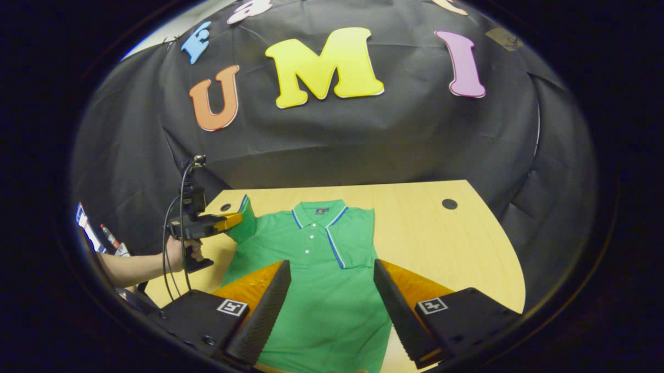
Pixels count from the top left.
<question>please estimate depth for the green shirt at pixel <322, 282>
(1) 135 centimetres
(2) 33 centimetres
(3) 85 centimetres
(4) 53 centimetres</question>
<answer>2</answer>
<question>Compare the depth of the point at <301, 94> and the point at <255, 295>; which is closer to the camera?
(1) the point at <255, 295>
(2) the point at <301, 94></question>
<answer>1</answer>
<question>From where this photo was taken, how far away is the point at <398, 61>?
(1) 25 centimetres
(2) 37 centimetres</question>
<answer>2</answer>
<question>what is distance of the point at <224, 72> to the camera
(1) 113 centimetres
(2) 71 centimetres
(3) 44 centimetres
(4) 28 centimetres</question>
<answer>3</answer>
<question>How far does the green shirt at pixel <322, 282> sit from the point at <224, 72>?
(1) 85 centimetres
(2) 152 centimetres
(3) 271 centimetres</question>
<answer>1</answer>
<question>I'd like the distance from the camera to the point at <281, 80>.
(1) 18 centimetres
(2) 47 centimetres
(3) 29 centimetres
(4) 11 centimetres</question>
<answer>2</answer>
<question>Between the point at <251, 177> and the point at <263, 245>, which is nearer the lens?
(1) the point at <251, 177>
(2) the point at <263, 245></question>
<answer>2</answer>
